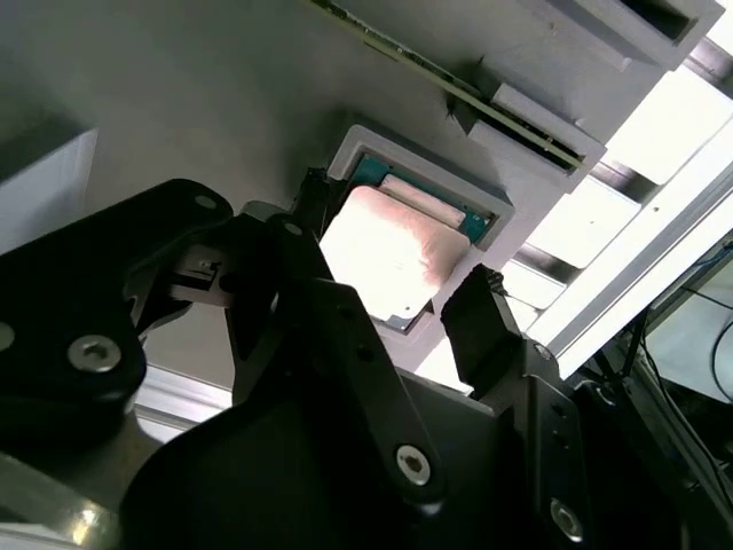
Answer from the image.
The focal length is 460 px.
For the spot at (x=606, y=406) and the spot at (x=651, y=211), which is farther from the camera?
=> The spot at (x=651, y=211), I'd say.
I need to know which of the cpu at pixel (x=389, y=253) and the spot at (x=674, y=309) is farther from the camera.
=> The spot at (x=674, y=309) is deeper.
is the spot at (x=534, y=109) further away than 30 centimeters from cam
=> no
Estimate the distance that separates the spot at (x=253, y=163) and the spot at (x=651, y=211). Measure in centimetres.
=> That's roughly 14.1 centimeters.
If I'm looking through this camera, how far away is the spot at (x=548, y=410) in centimetres?
=> Around 9.0 centimeters.
Camera distance of the spot at (x=253, y=163) in centimetres?
=> About 14.5 centimeters.
